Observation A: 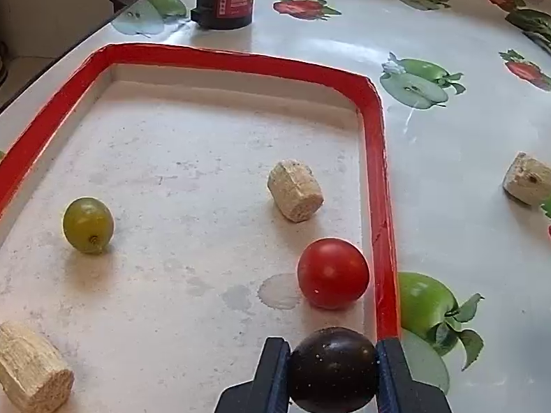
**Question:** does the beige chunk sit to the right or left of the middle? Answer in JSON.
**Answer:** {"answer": "left"}

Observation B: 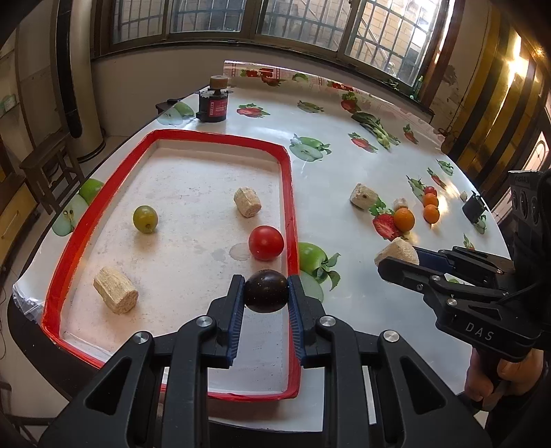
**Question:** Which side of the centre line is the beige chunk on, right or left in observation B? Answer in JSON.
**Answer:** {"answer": "left"}

